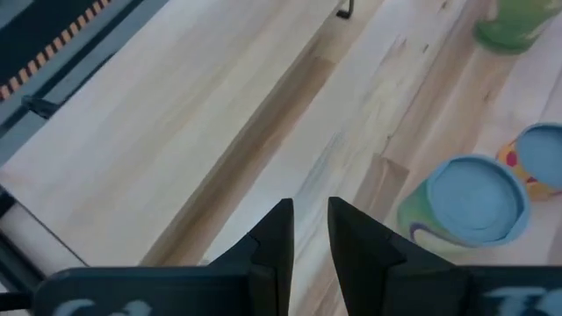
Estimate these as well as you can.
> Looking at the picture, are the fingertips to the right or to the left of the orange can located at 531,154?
Left.
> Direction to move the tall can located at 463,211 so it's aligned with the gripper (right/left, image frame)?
Left.
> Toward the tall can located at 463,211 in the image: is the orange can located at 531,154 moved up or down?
Down.
